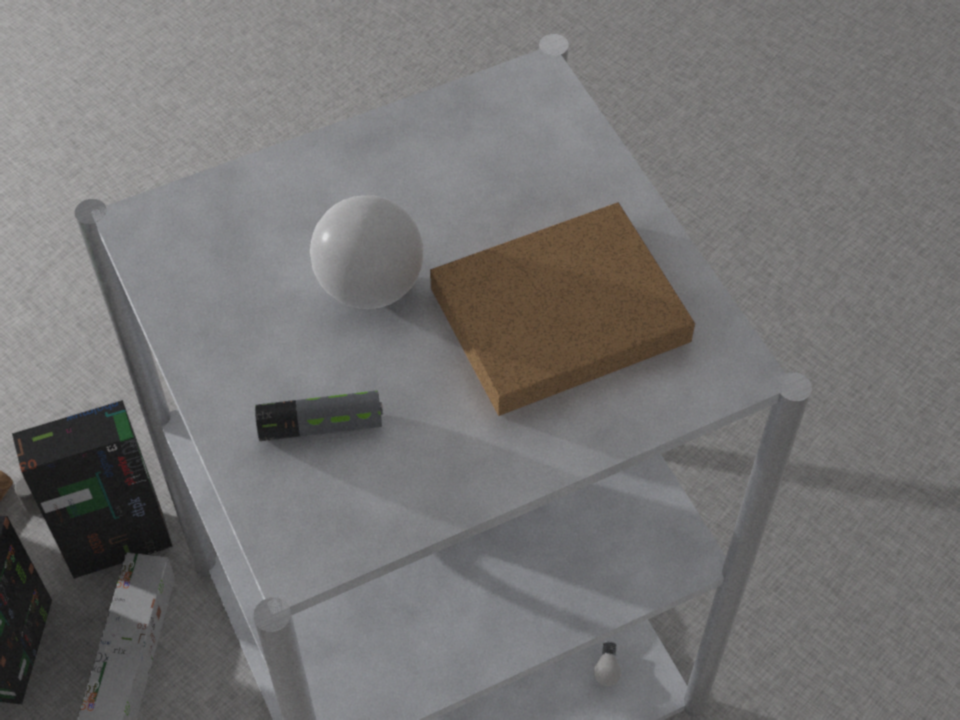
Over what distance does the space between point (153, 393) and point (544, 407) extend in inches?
14.47

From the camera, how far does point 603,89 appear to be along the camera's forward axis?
1733 millimetres

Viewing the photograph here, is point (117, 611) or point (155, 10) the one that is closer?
point (117, 611)

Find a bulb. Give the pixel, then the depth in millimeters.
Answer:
(608,665), 1333 millimeters

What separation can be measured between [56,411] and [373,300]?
686 millimetres

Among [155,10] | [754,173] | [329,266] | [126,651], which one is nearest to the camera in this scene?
[329,266]

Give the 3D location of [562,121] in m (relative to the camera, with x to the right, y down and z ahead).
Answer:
(0.054, -0.155, 1.033)

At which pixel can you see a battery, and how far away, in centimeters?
[318, 415], 88.8 centimeters

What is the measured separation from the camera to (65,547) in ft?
4.473

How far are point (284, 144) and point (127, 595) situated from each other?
510mm

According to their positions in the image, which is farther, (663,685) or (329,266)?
(663,685)

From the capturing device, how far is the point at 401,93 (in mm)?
1729

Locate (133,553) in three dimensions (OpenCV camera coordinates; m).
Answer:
(-0.302, 0.168, 1.381)

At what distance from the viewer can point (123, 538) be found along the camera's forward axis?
1386 millimetres

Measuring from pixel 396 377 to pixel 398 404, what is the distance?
0.019 metres

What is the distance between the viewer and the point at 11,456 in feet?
4.858

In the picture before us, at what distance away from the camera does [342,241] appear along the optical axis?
90.2 centimetres

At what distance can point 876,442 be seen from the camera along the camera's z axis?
1490 mm

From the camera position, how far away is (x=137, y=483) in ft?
4.338
